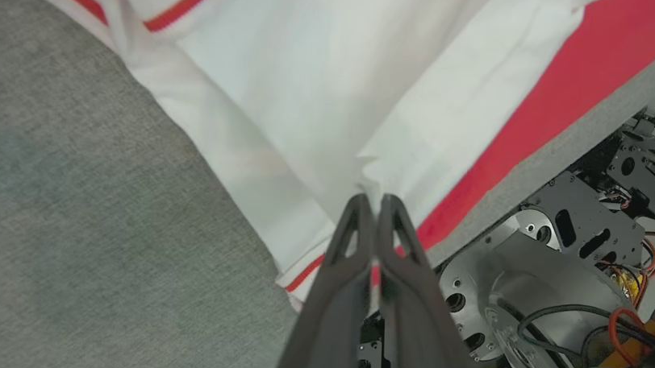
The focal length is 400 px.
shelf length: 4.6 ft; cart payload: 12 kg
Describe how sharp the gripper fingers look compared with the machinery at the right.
Blurrier than the machinery
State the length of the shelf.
4.6 ft
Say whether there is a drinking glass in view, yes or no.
No
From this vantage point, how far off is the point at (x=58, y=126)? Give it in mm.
130
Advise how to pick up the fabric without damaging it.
Pinch an edge gently and lift slowly
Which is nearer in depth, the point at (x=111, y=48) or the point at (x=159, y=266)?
point at (x=111, y=48)
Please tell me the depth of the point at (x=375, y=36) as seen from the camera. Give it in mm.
149
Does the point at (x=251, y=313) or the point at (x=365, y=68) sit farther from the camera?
point at (x=251, y=313)
